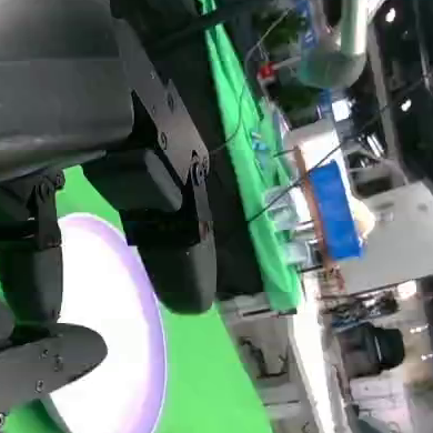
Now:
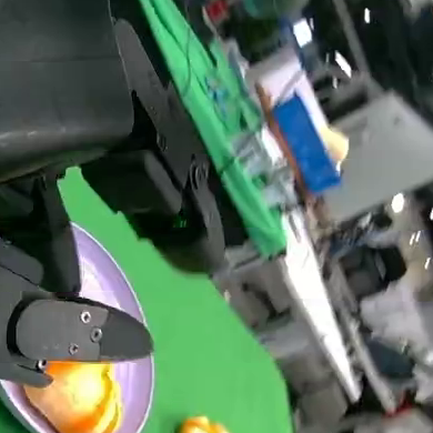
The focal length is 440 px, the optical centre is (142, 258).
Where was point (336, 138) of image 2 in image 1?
[364, 210]
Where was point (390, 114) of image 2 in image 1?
[416, 200]
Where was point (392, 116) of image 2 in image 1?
[418, 202]
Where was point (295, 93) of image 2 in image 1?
[334, 159]
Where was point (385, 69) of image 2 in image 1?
[414, 159]
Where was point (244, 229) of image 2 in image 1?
[261, 279]
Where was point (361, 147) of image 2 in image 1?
[384, 226]
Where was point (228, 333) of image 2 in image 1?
[230, 376]
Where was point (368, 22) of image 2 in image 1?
[404, 111]
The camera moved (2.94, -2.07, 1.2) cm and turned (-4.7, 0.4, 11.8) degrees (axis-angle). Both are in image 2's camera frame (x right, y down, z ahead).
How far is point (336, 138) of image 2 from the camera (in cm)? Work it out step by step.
Match in image 1: (364, 210)
Lens distortion: small
Without the rotation = (364, 210) rotated by (4.7, -0.4, -11.8) degrees = (345, 129)
Disparity in x = 345 - 336 = 9 px, too small to triangulate
Depth by eye ≈ 111.0 cm
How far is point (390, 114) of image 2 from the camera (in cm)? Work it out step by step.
Match in image 1: (416, 200)
Lens distortion: small
Without the rotation = (416, 200) rotated by (4.7, -0.4, -11.8) degrees = (395, 108)
Disparity in y = 108 - 114 = -6 px, too small to triangulate
Depth by eye ≈ 147.3 cm
